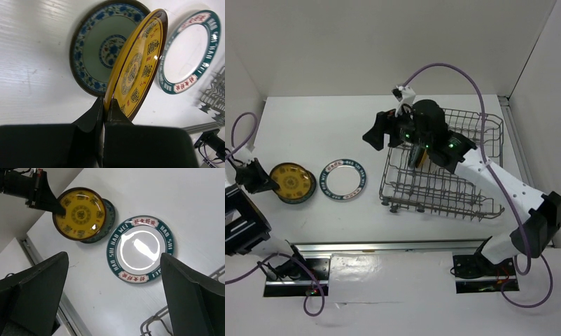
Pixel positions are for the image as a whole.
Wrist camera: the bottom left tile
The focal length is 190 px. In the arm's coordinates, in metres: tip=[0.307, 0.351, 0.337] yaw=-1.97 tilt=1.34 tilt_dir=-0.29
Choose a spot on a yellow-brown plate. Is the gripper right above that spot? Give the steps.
Yellow-brown plate: at (79, 213)
Spot straight below the gripper: (178, 298)
Error right in the image ≈ -0.229 m
Error up in the image ≈ 0.230 m
Image right, in the arm's axes = (cos(yaw), sin(yaw)) = (cos(-1.97), sin(-1.97)) = (-0.389, -0.921)
Image up, in the arm's axes = (-sin(yaw), cos(yaw)) = (0.921, -0.389)
Move = error right * image right + error up * image up = -0.229 * (-0.389, -0.921) + 0.230 * (0.921, -0.389) = (0.301, 0.121) m
Target = tip + move = (0.307, 0.351) + (0.301, 0.121) = (0.608, 0.472) m
Length of the move = sqrt(0.301^2 + 0.121^2) = 0.324 m
Lined up (within 0.02 m)? 0.324 >= 0.02, so no
